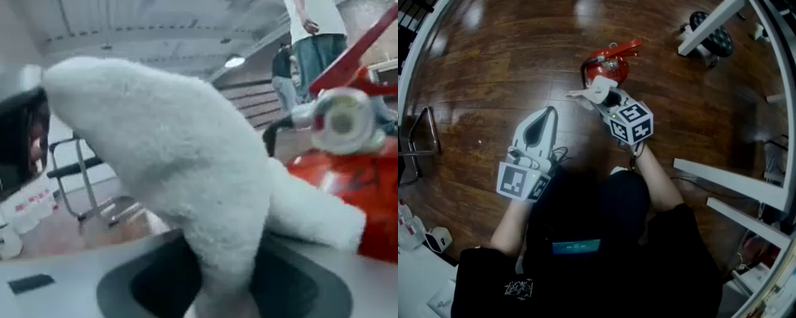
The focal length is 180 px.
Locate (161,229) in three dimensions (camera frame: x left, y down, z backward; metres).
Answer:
(0.201, 0.371, -0.952)

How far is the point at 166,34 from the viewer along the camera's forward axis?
12.792 ft

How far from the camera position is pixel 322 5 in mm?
737

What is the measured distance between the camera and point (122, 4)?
2587 mm

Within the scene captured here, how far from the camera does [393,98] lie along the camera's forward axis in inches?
86.12

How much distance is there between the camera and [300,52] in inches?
38.05

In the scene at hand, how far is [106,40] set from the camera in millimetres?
3353

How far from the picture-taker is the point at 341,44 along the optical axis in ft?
2.72

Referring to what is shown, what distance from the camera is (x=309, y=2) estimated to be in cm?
75.2

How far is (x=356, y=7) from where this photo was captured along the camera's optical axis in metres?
2.05
